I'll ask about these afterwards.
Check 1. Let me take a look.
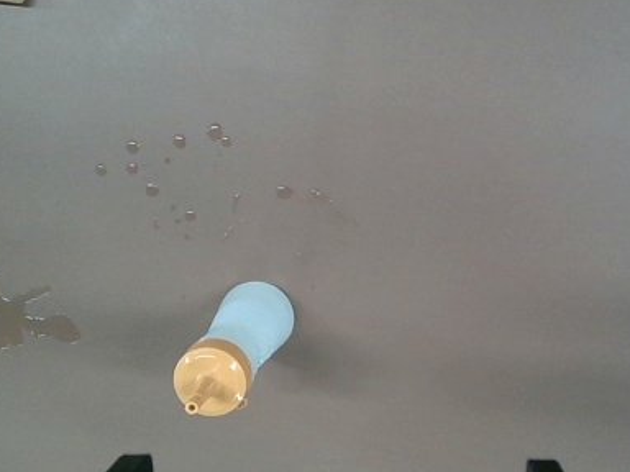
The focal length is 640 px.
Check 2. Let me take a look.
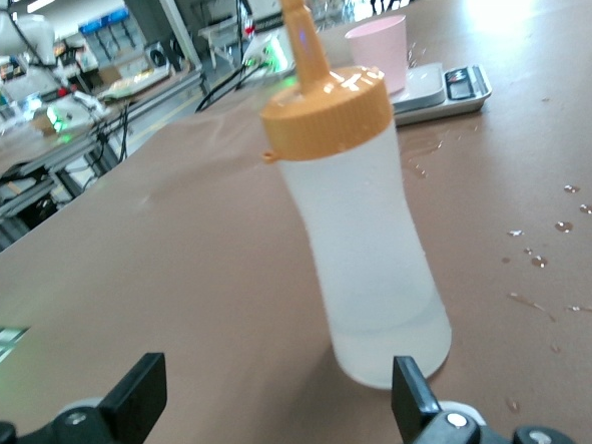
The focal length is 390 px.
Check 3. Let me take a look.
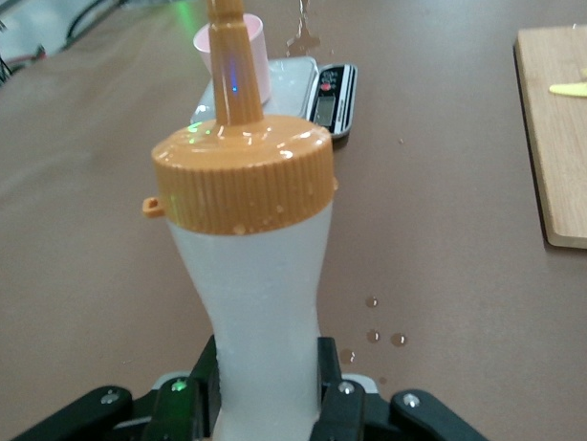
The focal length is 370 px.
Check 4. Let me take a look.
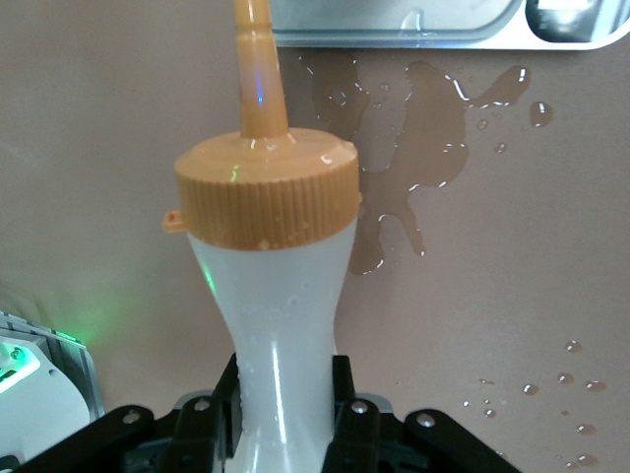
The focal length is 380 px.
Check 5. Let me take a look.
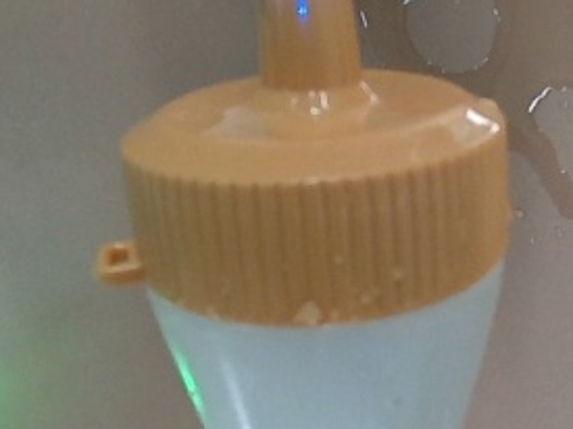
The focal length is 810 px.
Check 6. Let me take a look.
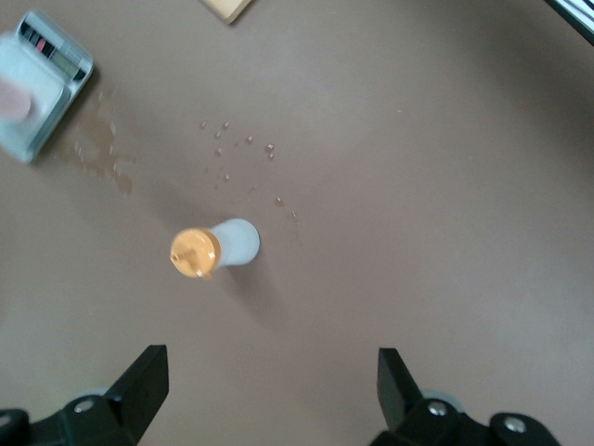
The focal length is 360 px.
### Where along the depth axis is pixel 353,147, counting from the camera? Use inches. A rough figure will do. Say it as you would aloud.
twenty-one inches

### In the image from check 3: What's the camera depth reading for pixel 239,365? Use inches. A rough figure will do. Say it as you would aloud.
five inches

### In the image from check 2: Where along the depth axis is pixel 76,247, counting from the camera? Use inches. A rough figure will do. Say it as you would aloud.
twenty-one inches

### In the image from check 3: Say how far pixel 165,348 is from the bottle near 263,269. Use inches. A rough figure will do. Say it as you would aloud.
ten inches

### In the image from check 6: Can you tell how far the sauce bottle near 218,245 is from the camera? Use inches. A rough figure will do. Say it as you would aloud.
sixteen inches

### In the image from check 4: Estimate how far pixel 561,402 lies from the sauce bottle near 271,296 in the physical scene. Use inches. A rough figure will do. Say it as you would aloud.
twelve inches

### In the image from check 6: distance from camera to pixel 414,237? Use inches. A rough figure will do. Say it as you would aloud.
twenty inches

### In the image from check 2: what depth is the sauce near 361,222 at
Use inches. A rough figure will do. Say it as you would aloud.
six inches

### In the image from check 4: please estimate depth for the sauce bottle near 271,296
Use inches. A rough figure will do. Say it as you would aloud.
five inches

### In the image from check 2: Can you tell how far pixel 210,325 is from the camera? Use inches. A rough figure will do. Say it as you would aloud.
twelve inches

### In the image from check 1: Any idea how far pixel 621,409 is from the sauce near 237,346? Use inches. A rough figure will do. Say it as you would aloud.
fifteen inches

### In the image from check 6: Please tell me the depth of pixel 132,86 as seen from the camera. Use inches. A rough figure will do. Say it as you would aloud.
twenty-three inches

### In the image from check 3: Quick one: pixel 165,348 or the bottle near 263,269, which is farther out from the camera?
pixel 165,348

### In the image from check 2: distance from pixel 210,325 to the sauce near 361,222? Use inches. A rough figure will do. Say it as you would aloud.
eight inches

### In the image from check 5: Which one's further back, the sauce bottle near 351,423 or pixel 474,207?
pixel 474,207

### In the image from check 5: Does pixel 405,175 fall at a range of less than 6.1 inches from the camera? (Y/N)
Y

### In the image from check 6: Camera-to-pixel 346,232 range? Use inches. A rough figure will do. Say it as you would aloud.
twenty-one inches

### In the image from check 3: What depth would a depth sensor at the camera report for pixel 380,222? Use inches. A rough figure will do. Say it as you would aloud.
fourteen inches

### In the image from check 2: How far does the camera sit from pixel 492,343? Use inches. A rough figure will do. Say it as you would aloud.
eight inches

